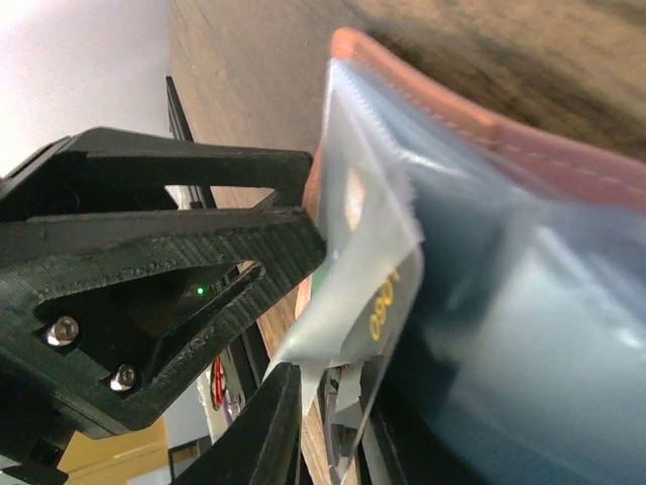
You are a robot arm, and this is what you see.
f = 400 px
The depth of point (64, 287) is 83 millimetres.
The camera is separated from point (460, 101) by 64 millimetres.
The camera sees point (26, 463) at a depth of 99 millimetres.
From the lens, point (18, 382) is about 95 millimetres away.
